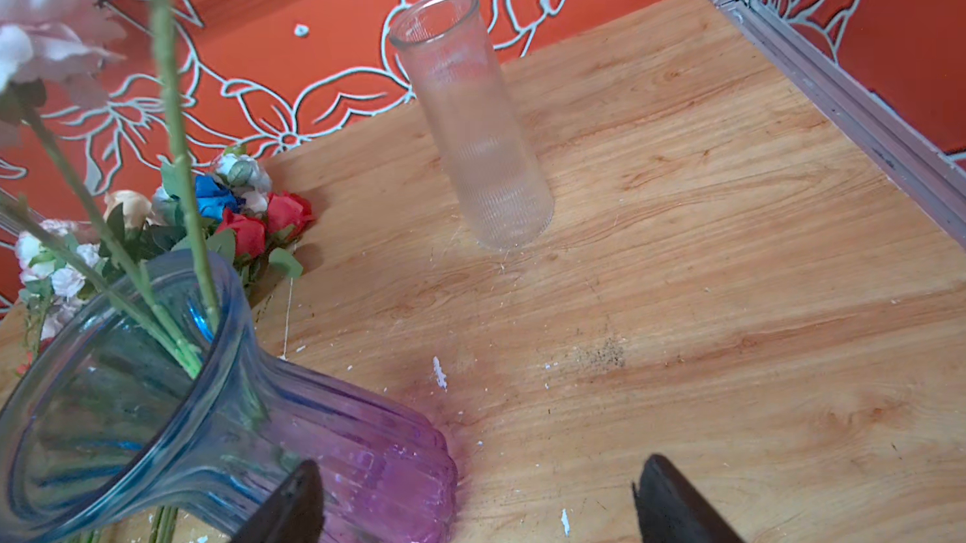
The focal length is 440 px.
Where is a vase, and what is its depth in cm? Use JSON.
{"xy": [144, 392], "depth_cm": 18.8}
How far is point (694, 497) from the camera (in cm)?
7.8
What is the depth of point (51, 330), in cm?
50.7
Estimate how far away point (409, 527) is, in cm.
24.7
